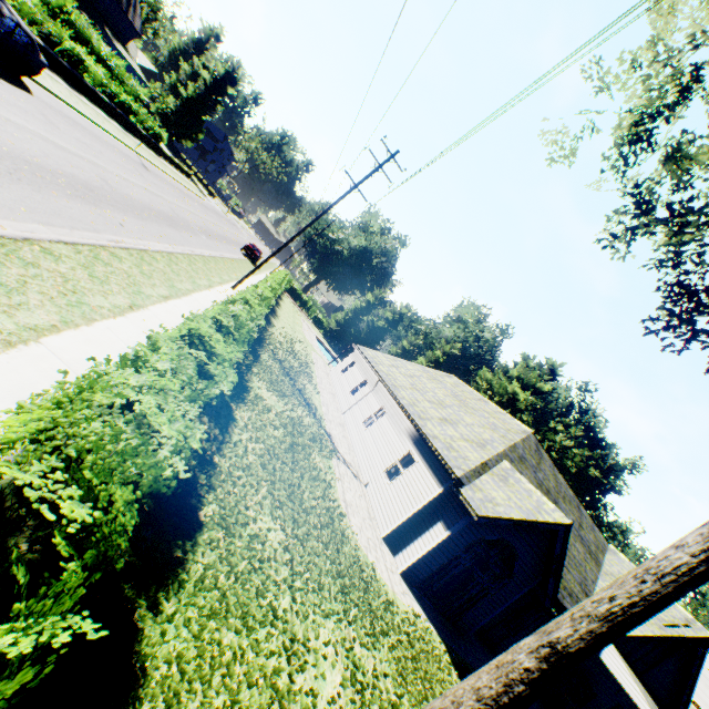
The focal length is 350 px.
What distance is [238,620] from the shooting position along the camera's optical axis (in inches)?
191

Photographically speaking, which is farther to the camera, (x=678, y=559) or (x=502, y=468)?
(x=502, y=468)

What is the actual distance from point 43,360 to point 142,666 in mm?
4045

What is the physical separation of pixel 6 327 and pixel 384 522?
12.0m

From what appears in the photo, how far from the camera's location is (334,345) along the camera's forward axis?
5859 centimetres

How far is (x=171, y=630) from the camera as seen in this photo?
401 cm

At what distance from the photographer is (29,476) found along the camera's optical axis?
2072mm

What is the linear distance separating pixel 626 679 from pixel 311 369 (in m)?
20.9

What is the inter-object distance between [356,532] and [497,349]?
205 feet

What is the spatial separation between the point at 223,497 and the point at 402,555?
8097mm

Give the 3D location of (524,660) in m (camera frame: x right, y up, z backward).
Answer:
(2.44, -4.40, -5.09)

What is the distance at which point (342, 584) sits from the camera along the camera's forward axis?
310 inches

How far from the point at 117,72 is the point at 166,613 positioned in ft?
120

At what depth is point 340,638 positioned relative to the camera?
6543 millimetres

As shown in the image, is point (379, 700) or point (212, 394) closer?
point (212, 394)

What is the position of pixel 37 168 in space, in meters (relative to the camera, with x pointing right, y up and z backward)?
(-8.34, 4.87, -9.31)

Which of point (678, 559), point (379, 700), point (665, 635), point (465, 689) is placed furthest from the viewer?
point (665, 635)

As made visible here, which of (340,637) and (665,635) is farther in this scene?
(665,635)

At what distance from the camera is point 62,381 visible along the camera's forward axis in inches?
123

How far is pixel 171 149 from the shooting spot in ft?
179

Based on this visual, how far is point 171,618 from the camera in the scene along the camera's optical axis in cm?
405

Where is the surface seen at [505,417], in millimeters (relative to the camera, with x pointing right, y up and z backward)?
(8591, -3556, -20141)

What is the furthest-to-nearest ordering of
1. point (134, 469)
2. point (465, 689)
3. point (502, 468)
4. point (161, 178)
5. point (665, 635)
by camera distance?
point (161, 178), point (665, 635), point (502, 468), point (465, 689), point (134, 469)
